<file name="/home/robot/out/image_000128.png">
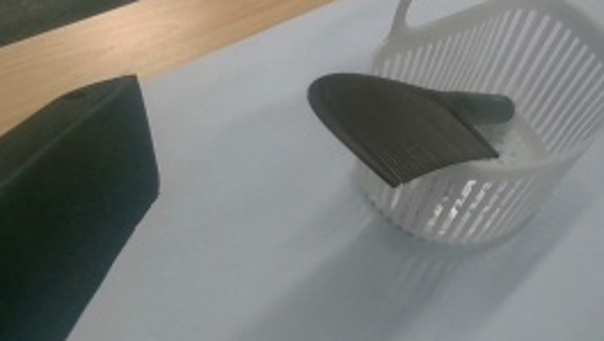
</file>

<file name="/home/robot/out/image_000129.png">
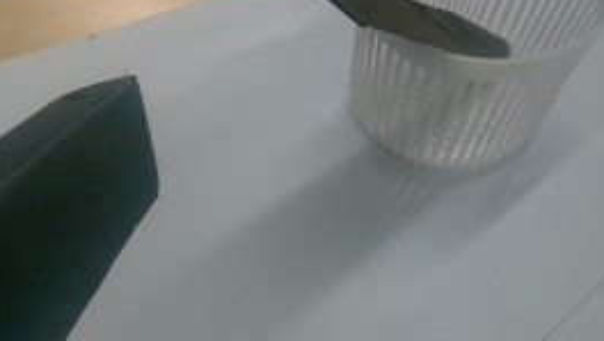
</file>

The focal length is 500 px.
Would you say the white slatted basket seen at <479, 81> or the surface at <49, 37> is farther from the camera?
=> The surface at <49, 37>
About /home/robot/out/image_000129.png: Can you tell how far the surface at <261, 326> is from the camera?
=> 22.9 cm
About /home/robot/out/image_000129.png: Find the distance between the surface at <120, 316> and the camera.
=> 23.1 cm
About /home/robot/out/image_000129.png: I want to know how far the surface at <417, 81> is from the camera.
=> 22.0 cm
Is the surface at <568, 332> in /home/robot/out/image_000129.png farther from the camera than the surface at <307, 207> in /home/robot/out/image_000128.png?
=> No
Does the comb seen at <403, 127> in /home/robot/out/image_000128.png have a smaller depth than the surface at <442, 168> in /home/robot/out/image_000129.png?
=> Yes
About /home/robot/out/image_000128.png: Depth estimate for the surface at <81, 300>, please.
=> 7.4 cm
